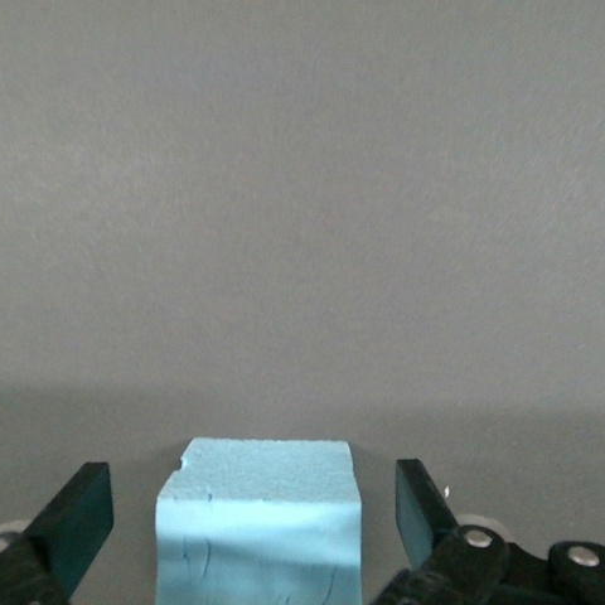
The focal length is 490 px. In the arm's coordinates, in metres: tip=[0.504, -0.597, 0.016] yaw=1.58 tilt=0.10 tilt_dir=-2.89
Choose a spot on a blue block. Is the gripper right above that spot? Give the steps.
Blue block: at (257, 530)
Where the gripper would land: (255, 492)
Offset right in the image ≈ 0.002 m
Offset up in the image ≈ -0.002 m
Image right, in the arm's axes = (cos(yaw), sin(yaw)) = (cos(1.58), sin(1.58)) = (-0.009, 1.000)
Image up, in the arm's axes = (-sin(yaw), cos(yaw)) = (-1.000, -0.009)
Move = offset right × image right + offset up × image up = 0.002 × (-0.009, 1.000) + (-0.002) × (-1.000, -0.009) = (0.002, 0.002) m
Goal = tip + move = (0.504, -0.597) + (0.002, 0.002) = (0.506, -0.595) m
Distance to move = √(0.002² + 0.002²) = 0.003 m
Lined up (within 0.02 m)? 0.003 < 0.02, so yes
